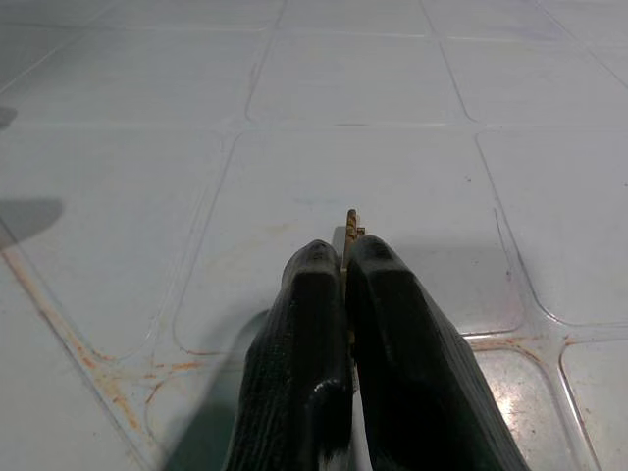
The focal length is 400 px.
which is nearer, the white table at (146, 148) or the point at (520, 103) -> the white table at (146, 148)
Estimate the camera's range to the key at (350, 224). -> 127mm
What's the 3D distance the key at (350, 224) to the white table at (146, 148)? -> 89mm
